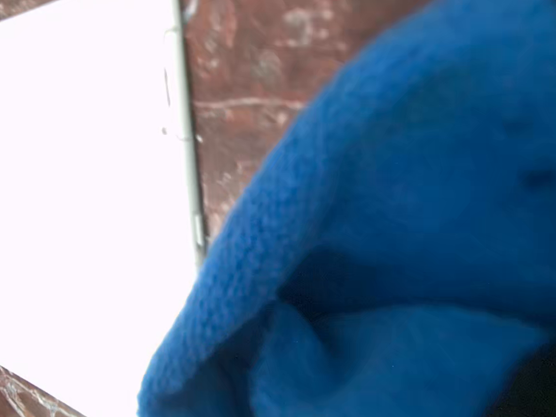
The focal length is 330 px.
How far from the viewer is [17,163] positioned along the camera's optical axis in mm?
108

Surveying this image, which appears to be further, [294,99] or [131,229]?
[131,229]

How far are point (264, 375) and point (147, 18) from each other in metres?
0.078

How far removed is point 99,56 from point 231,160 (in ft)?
0.147

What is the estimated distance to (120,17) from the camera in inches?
2.97

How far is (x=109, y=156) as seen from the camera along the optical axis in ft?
0.297

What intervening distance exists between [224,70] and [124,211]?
51 millimetres

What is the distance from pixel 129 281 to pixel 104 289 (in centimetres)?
1.5

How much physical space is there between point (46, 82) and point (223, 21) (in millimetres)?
62

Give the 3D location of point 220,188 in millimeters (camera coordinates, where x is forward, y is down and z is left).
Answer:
(81, -5, 15)

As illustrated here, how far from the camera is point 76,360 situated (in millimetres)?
135

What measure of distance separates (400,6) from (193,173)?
53mm

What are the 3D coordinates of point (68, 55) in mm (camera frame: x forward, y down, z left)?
(84, -40, 58)

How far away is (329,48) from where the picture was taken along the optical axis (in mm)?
64

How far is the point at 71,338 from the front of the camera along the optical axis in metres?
0.131

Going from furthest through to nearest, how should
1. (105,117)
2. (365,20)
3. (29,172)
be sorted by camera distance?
(29,172) > (105,117) > (365,20)

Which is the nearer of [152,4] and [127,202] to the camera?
[152,4]

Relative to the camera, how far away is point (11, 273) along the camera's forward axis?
0.133 metres

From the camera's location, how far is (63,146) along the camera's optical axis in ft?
0.314

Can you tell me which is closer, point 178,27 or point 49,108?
point 178,27

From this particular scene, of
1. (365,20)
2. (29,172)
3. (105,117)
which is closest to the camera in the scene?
(365,20)

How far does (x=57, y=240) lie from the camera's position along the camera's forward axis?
112mm

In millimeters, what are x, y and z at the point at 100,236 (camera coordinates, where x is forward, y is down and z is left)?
(103, 9, 60)
